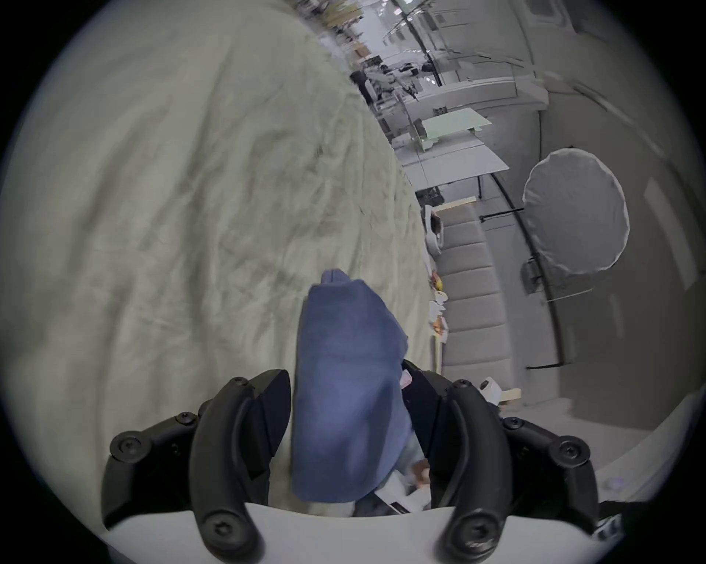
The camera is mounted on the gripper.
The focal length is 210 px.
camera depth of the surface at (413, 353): 17.8 in
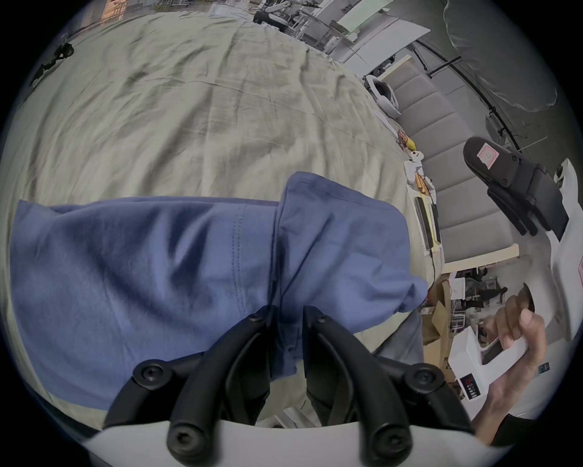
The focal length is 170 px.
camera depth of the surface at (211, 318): 4.0 in
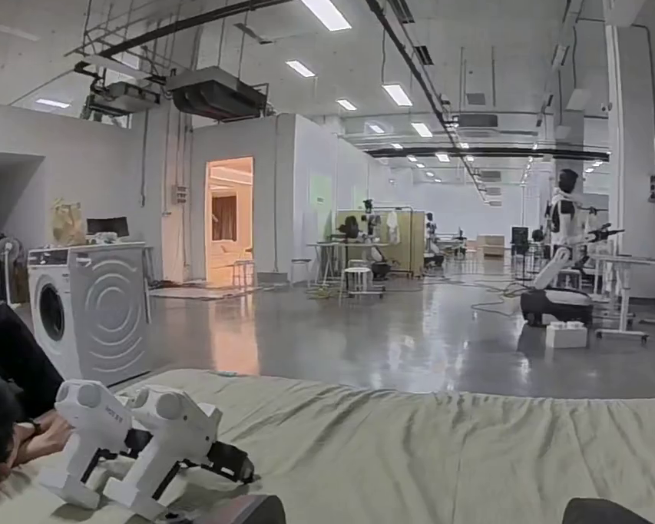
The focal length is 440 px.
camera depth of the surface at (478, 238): 258.5 in
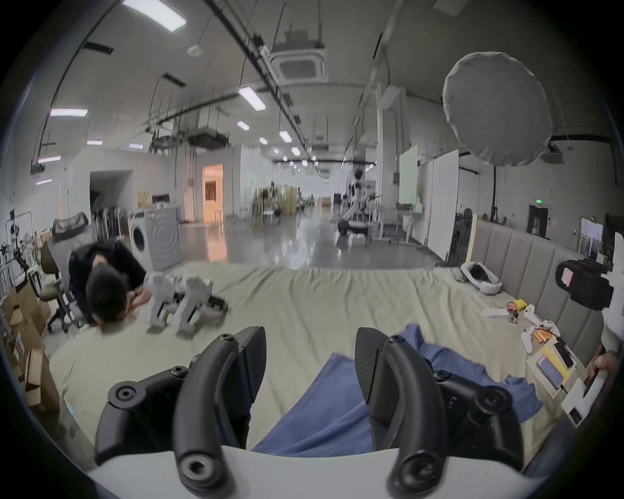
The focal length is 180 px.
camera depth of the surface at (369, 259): 108.6 in
